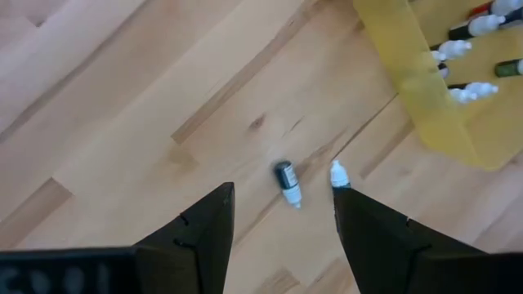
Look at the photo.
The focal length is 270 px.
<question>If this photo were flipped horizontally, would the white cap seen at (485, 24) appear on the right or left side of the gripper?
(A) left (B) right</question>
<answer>A</answer>
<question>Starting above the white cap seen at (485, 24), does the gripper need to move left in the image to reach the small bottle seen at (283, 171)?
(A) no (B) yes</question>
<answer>B</answer>
